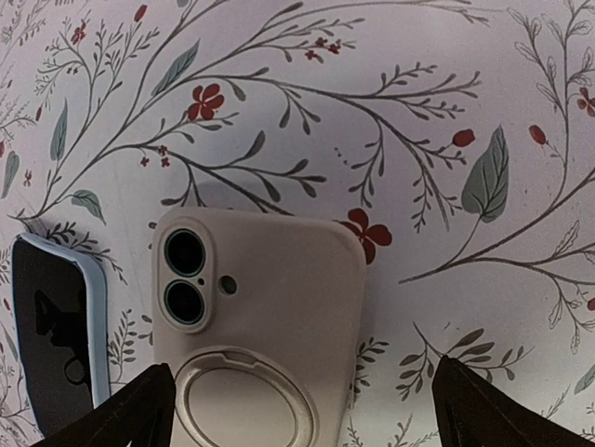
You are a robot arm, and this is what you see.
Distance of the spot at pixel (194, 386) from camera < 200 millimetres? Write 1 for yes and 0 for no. 1
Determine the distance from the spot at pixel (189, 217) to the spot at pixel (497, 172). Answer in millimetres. approx. 106 millimetres
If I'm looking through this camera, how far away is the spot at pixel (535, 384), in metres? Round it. approx. 0.09 metres
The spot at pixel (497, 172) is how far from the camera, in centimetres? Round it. approx. 9 centimetres
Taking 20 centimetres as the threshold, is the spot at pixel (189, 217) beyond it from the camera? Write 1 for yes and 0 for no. 0
